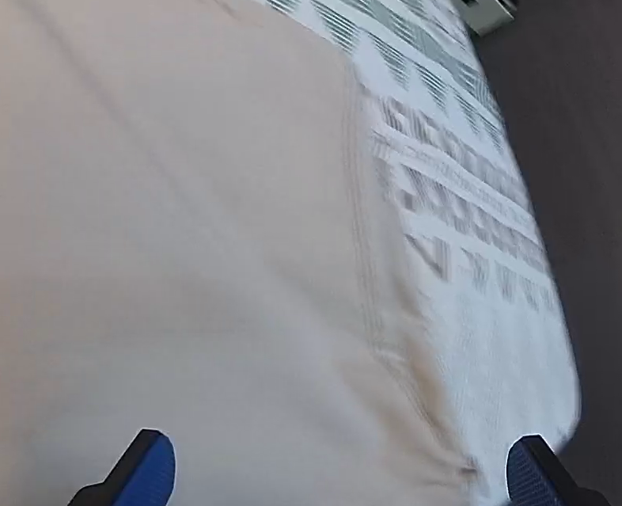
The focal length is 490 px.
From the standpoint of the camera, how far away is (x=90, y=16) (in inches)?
8.17

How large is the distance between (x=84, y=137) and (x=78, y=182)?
22 millimetres

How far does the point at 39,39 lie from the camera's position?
0.608ft

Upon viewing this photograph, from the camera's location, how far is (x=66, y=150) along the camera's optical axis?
0.179 meters

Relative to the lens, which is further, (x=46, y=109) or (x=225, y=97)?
(x=225, y=97)

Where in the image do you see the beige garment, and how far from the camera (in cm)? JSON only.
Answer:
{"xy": [87, 215], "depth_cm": 17.7}

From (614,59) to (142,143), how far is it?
59.15 inches

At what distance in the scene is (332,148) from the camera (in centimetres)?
31.1

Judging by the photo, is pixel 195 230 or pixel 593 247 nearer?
pixel 195 230

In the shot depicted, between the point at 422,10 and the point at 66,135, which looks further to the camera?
the point at 422,10

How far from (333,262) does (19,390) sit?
0.179 meters

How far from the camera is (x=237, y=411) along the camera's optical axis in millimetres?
195

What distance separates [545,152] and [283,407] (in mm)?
1391

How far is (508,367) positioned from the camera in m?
0.392

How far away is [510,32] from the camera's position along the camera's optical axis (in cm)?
144.5

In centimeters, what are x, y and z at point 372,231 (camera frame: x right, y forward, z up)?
(3.9, 30.9, 1.4)

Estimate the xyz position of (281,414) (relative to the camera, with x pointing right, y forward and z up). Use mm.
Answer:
(-14, 210, -72)

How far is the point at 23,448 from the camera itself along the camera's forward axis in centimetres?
12.9
